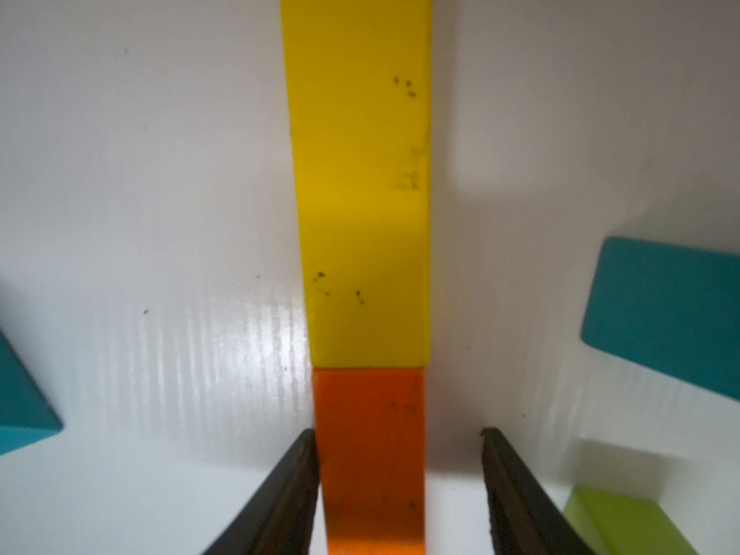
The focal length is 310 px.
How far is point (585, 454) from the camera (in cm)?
10.5
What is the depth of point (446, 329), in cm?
9.5
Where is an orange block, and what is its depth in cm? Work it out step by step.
Position in the image: (369, 403)
Endpoints: (320, 462), (423, 461)
Apparent span = √((423 − 320)² + (462 − 461)²) = 103 px
Real span ≈ 2.8 cm
Distance from the camera = focal length × real span / apparent span = 310 × 2.8 / 103 = 8.4 cm
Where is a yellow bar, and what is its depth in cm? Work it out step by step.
Position in the image: (366, 315)
Endpoints: (296, 184), (428, 184)
Apparent span = 428 − 296 = 132 px
Real span ≈ 2.9 cm
Distance from the camera = focal length × real span / apparent span = 310 × 2.9 / 132 = 6.8 cm
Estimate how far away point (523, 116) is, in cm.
8.2
